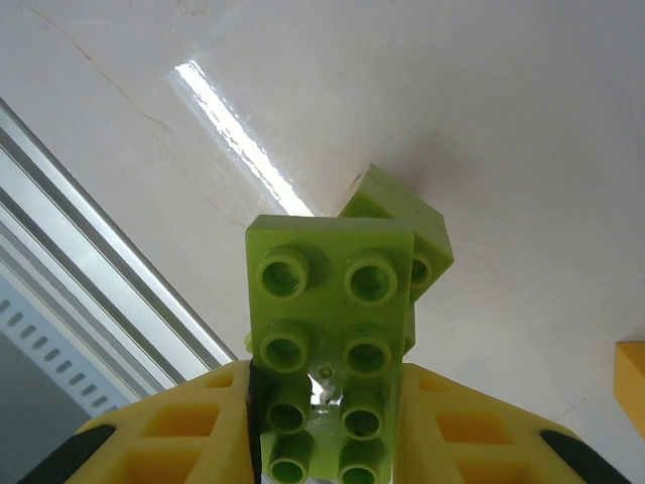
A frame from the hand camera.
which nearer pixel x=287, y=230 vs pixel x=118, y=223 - pixel x=287, y=230
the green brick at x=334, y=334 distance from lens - 8.1 centimetres
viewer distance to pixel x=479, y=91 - 15.5 centimetres
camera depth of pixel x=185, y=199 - 19.9 centimetres
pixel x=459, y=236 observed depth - 17.9 centimetres
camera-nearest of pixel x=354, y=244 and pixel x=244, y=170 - pixel x=354, y=244
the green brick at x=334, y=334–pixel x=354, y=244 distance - 2.0 centimetres
